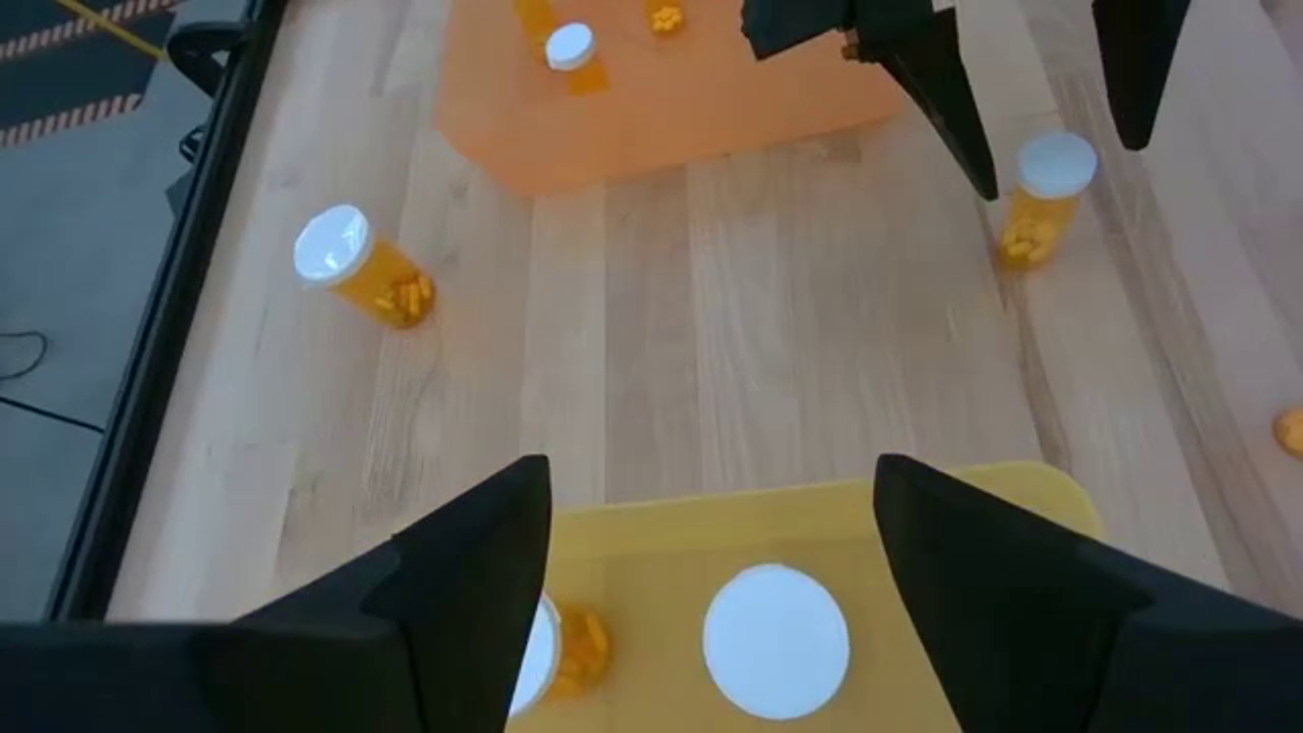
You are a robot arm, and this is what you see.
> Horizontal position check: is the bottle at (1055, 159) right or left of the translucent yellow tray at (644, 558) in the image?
right
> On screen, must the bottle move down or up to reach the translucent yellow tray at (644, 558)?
down
